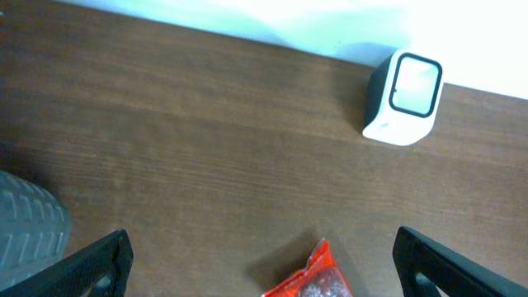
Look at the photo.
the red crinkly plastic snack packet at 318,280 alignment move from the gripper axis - Right by 6.6 centimeters, down by 22.1 centimeters.
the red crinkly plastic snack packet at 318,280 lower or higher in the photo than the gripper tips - Lower.
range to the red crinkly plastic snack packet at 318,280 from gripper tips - 27.7 centimeters.
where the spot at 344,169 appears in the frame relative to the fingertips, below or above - Above.
